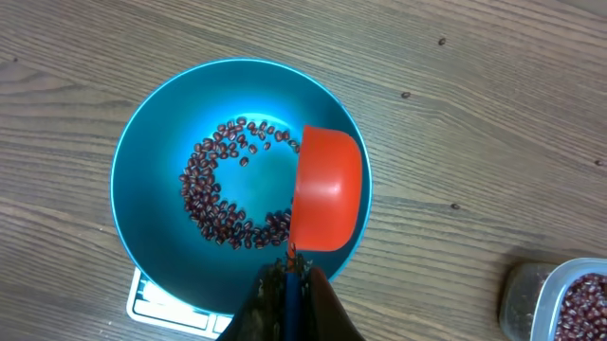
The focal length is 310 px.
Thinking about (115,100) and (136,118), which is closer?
(136,118)

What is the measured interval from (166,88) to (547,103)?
378 millimetres

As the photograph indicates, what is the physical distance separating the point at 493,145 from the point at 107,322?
1.373ft

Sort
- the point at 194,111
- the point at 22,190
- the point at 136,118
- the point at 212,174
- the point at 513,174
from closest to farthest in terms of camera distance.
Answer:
the point at 136,118 < the point at 194,111 < the point at 212,174 < the point at 22,190 < the point at 513,174

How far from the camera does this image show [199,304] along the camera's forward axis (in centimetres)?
19.4

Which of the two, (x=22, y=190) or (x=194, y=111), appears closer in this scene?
(x=194, y=111)

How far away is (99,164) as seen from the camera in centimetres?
28.6

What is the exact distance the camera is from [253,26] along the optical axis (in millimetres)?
304

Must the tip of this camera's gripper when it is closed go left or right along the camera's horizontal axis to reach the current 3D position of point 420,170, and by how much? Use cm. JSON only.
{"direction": "right", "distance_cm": 12.2}

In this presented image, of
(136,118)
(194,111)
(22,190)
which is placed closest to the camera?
(136,118)

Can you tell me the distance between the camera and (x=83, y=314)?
281mm

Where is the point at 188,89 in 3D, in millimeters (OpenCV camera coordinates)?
(-77, -54, 209)

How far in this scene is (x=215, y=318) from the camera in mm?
275

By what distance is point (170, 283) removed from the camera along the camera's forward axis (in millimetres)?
197

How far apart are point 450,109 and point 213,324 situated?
1.023 feet

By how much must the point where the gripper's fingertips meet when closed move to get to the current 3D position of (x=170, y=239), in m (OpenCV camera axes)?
(-0.097, 0.017, 0.133)

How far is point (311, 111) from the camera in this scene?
227mm

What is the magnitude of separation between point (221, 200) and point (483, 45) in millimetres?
312

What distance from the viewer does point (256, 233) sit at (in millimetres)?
255

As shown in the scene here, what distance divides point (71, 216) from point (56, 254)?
37mm

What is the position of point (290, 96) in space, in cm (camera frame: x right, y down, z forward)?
(-0.8, -5.3, 22.4)

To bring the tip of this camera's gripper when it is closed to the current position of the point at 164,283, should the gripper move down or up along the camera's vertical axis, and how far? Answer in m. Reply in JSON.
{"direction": "down", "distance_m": 0.038}

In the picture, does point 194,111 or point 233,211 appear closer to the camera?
point 194,111

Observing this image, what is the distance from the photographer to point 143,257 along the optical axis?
0.196 m

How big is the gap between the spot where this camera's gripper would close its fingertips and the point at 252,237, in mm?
169

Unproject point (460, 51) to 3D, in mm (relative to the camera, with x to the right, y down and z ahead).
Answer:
(168, -124, 323)

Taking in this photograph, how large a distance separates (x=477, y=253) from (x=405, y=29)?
24.4 centimetres
